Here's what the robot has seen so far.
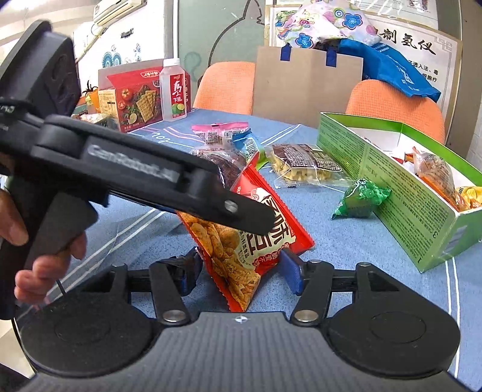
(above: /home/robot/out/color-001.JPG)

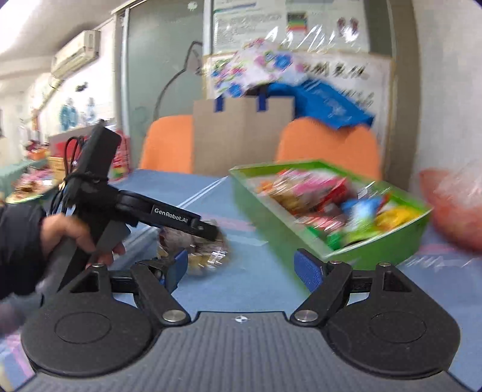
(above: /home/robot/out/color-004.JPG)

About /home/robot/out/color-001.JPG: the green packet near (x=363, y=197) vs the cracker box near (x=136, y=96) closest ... green packet
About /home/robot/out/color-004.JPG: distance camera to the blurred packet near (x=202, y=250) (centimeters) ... 24.6
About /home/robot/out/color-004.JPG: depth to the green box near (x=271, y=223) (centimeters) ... 26.5
